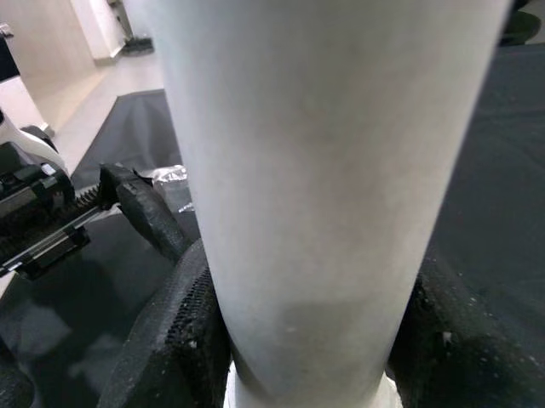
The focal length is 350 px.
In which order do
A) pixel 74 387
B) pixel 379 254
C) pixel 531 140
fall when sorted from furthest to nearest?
pixel 531 140 > pixel 74 387 > pixel 379 254

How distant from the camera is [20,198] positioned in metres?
0.16

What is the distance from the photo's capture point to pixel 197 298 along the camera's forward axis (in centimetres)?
6.2

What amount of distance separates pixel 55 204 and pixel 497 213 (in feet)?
0.83

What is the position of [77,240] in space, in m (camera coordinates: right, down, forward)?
(-0.104, 0.020, 0.179)

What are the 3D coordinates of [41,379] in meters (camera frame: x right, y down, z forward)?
(-0.111, 0.084, 0.162)

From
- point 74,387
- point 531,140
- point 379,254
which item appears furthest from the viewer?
point 531,140

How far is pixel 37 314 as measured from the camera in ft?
0.63

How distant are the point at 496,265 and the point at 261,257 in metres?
0.18

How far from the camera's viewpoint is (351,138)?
0.05 metres

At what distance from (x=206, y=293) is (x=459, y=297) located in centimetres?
4.5

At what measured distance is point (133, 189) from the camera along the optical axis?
17.9cm

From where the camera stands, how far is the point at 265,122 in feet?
0.15

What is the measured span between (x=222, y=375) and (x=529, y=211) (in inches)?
8.93

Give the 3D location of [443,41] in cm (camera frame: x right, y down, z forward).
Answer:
(2.0, -1.9, 4.0)

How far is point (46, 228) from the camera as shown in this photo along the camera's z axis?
0.17m

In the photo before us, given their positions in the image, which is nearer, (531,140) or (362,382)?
(362,382)

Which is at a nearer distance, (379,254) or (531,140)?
(379,254)

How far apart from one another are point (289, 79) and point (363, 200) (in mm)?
20

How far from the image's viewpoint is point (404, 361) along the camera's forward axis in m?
0.06

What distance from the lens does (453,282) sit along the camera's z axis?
6.4 cm

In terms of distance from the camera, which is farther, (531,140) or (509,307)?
(531,140)
